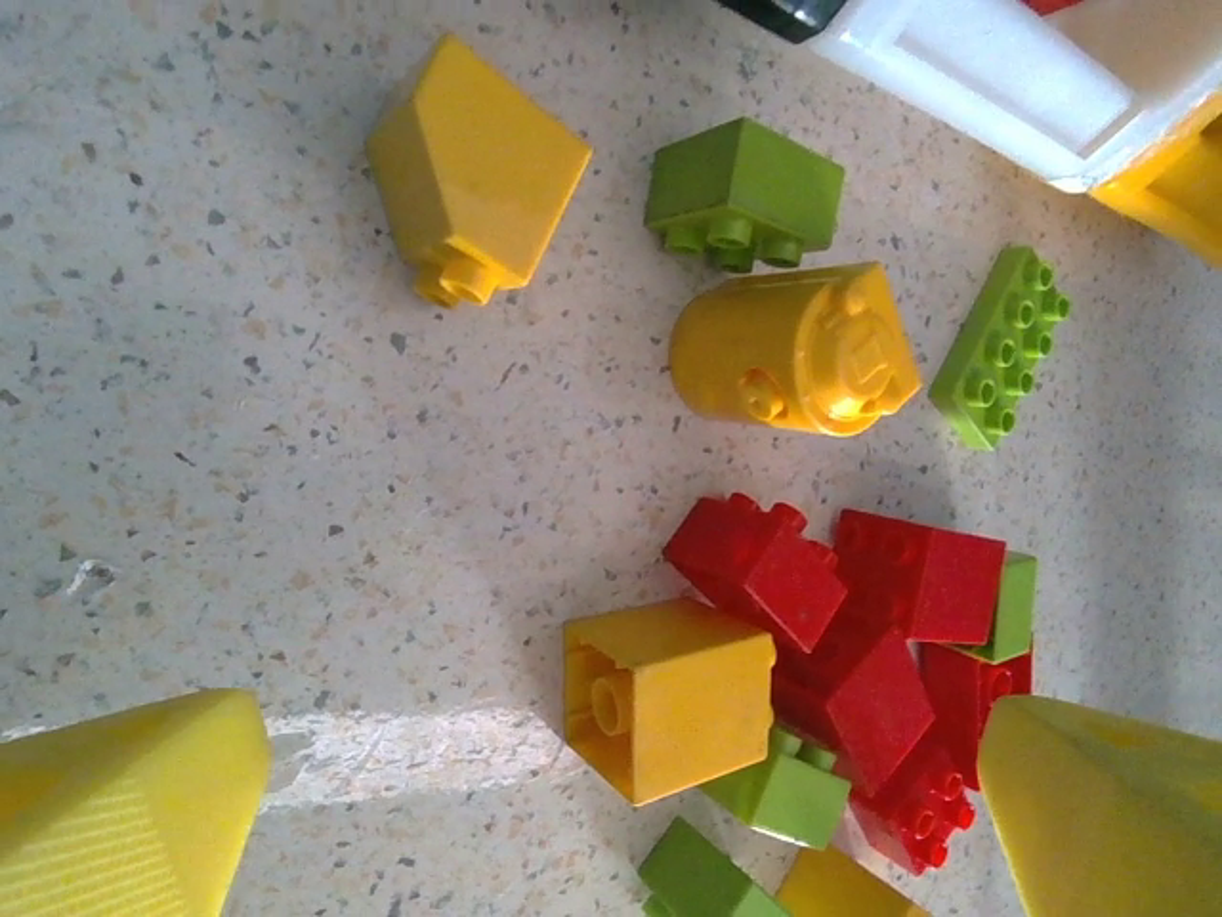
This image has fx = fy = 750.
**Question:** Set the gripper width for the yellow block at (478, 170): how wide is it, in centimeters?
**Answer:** around 3.6 cm

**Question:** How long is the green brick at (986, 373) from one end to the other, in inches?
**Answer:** around 2.5 in

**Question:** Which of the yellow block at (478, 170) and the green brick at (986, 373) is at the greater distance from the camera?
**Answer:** the green brick

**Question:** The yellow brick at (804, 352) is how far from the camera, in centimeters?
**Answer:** around 15.2 cm

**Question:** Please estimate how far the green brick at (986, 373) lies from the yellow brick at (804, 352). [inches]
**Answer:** around 4.9 in

